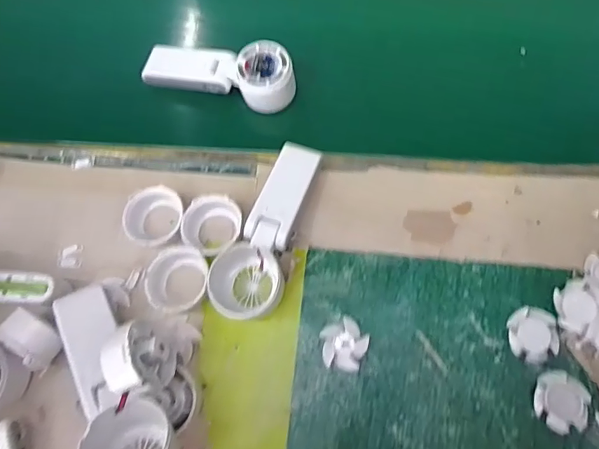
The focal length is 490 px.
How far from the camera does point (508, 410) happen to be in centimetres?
41.0

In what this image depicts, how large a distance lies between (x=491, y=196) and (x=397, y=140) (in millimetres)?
158

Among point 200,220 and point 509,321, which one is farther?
point 200,220

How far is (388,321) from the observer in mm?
438

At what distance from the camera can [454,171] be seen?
47.2cm

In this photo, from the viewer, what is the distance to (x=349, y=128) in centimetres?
57.6

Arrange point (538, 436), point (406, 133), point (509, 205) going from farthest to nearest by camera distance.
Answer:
point (406, 133), point (509, 205), point (538, 436)

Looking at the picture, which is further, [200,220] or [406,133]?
[406,133]

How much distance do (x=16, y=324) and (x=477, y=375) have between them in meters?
0.374

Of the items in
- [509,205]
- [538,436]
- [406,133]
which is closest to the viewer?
[538,436]

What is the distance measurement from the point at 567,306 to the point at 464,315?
84 mm

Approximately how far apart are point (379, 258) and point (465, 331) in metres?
0.096

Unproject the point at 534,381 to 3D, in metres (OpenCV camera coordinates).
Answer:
(0.194, 0.126, 0.410)

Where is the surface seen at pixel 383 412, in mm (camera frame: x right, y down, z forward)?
(71, 149, 420)

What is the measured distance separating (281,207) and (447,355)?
189mm

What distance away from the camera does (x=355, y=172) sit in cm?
48.3

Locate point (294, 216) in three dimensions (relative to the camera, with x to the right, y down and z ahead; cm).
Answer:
(-0.3, -1.0, 43.9)

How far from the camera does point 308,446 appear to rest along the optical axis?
417mm

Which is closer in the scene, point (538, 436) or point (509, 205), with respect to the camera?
point (538, 436)

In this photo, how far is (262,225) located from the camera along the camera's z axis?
17.17 inches

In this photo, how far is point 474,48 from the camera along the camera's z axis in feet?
1.776

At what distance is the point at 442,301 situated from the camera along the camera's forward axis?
0.438 metres

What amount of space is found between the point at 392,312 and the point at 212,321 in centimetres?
15.8
